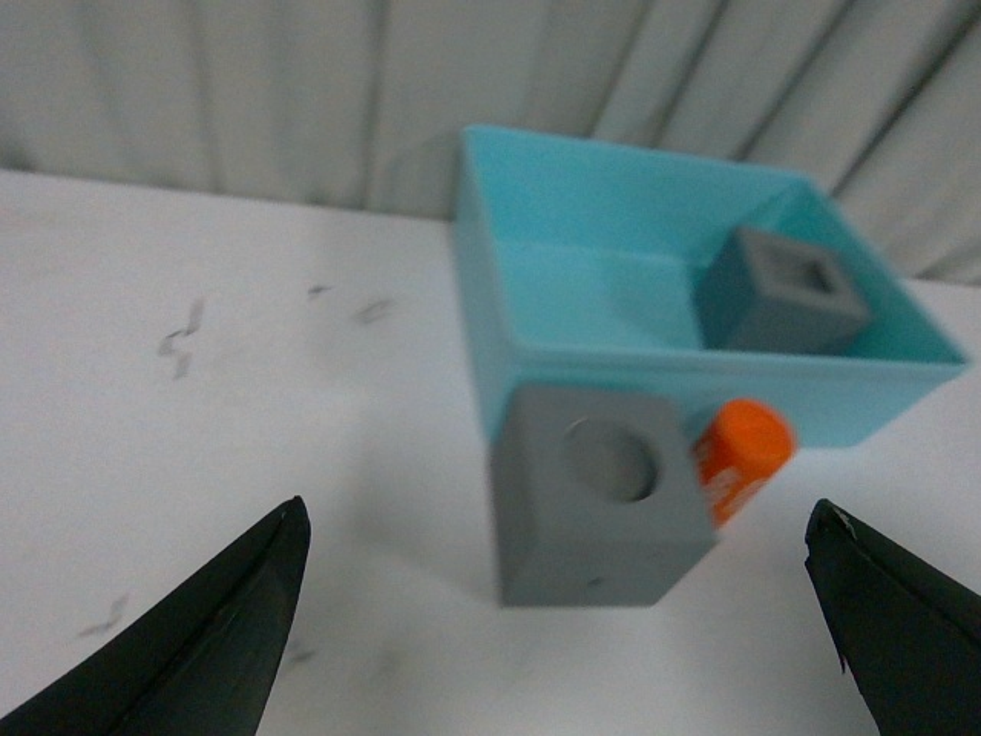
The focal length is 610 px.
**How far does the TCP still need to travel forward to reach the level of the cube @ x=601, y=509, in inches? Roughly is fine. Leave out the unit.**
5

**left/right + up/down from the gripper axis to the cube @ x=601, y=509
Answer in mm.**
43 right, 126 down

